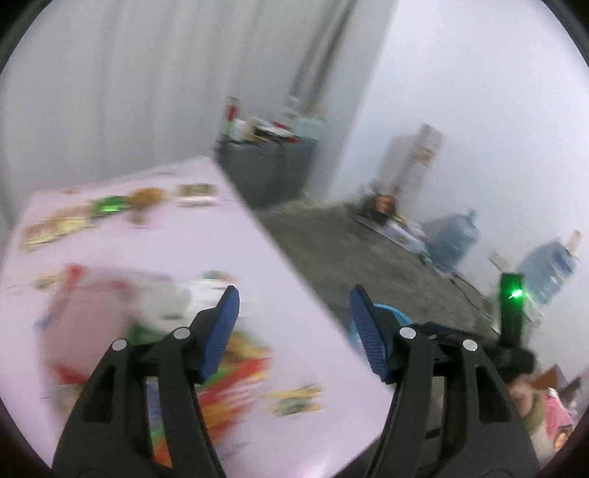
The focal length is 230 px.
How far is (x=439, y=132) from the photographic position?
1.138 m

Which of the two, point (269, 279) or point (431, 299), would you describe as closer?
point (269, 279)

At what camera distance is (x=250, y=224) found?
1.462ft

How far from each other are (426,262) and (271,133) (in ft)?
4.155

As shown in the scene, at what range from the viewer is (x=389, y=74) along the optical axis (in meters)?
1.061

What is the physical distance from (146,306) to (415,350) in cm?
30.9

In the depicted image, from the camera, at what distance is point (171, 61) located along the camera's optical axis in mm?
617

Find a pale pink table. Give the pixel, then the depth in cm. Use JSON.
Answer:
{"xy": [236, 250], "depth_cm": 37.8}

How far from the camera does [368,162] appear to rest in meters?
1.550

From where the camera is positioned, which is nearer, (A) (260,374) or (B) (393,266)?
(A) (260,374)

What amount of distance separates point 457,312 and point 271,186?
53.38 inches

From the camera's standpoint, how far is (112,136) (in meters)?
0.664

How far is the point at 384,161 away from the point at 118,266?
1829 millimetres

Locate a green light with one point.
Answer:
(517, 293)

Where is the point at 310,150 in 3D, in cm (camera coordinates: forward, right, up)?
(127.5, 8.7, 49.4)

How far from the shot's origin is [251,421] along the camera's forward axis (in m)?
0.178

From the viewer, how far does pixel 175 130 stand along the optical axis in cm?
84.6

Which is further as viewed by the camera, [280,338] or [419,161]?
[419,161]

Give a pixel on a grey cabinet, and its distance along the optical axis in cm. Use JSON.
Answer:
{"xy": [265, 169], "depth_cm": 114.2}

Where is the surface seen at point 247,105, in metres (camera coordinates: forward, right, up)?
(1.107, -0.269, 0.727)
